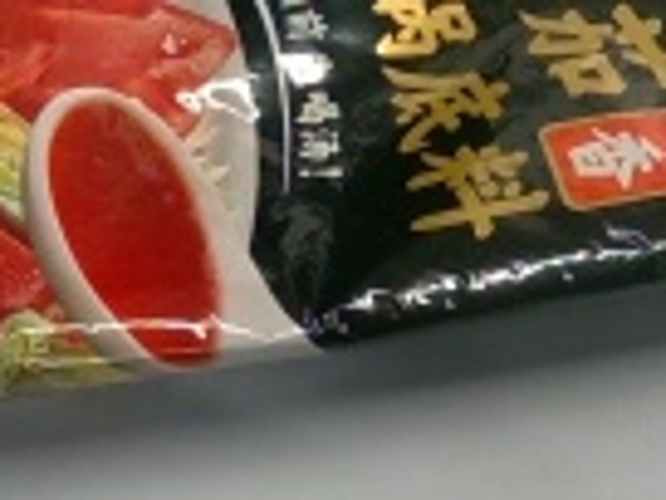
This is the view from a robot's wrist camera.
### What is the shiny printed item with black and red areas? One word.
Packet

### Are the camera and the packet at (301, 22) separated by more than 9 centimeters?
Yep

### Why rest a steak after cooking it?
Resting lets the juices settle back into the meat so fewer run out when it is cut.

### Where along the depth axis is pixel (511, 433), counting from the camera, in cm?
Approx. 15.7 centimeters

### how far away is pixel (619, 75) from the camera in this shot
In cm, please.
Approx. 16.0 centimeters

### Give the depth of pixel (325, 56) relative to the camera. In cm, please.
Approx. 16.5 centimeters

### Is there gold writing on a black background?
Yes, there are gold characters on the black part of the packaging.

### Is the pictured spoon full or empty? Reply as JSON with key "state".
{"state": "full"}

